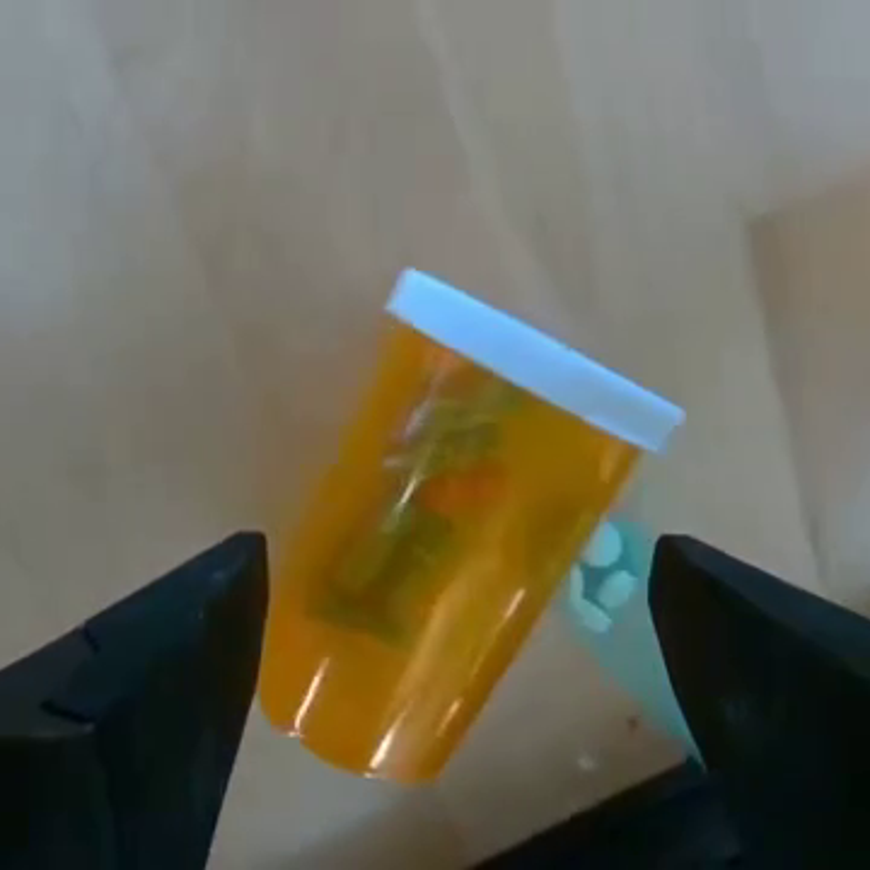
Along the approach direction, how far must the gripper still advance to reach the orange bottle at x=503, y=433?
0.012m in the pointing direction.
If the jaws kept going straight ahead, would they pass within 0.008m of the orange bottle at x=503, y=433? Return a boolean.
false
